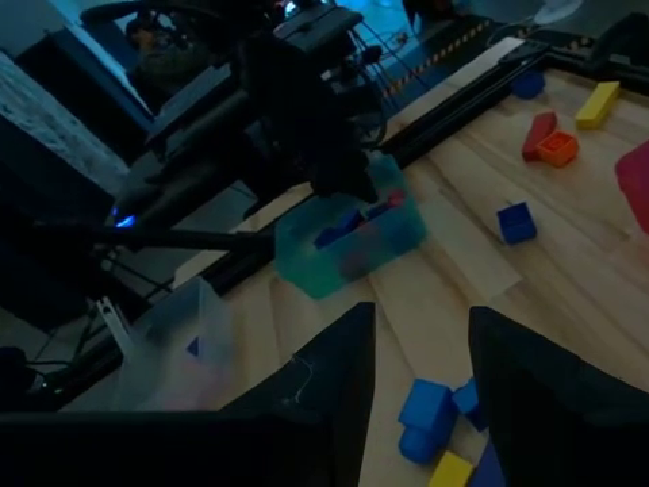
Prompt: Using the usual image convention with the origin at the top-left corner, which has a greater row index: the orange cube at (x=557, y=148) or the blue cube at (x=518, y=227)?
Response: The blue cube

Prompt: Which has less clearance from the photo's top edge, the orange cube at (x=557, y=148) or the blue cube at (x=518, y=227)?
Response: The orange cube

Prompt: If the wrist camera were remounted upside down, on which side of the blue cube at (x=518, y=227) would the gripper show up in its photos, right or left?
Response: Right

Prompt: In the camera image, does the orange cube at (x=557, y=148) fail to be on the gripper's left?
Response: Yes

